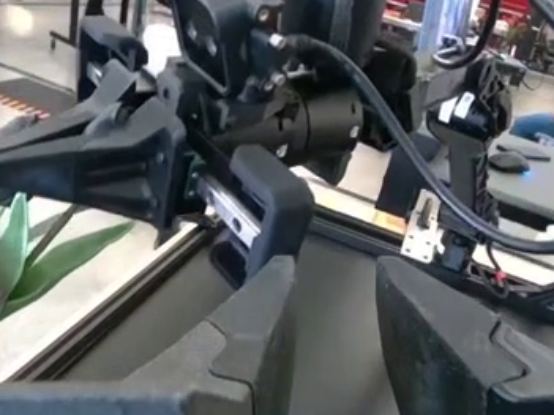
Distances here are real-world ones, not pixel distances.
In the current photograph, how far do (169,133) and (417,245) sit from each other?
0.71 metres

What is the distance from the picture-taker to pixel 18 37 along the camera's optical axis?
4412 mm

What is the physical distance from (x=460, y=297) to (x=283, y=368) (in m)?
0.03

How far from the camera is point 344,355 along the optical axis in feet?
2.03

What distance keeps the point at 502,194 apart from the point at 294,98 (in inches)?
36.95

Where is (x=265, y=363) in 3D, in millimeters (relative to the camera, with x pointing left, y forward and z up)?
(1, 64, -19)

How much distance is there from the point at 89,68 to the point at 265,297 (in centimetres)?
25.7

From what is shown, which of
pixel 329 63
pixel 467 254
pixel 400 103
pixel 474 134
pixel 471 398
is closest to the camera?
pixel 471 398

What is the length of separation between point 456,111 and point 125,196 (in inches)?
16.27

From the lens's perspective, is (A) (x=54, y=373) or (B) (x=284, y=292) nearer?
(B) (x=284, y=292)

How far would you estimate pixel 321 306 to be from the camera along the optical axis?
69.4 centimetres

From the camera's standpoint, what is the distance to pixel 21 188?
0.22 meters

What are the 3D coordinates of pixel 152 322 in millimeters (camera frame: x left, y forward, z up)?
(143, 597, -132)

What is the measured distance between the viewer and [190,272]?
2.295 feet

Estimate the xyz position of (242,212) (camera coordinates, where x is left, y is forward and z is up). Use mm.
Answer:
(14, 216, -2)

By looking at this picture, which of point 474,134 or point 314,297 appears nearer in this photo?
point 474,134

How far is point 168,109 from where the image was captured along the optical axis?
9.18 inches

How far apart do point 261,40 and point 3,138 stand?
11.8 centimetres

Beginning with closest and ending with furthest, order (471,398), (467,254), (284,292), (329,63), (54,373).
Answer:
(471,398), (284,292), (329,63), (54,373), (467,254)

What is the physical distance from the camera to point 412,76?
310 mm

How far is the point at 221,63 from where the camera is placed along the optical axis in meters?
0.23

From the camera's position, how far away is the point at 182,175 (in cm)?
23.3

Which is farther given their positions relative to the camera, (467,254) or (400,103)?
(467,254)
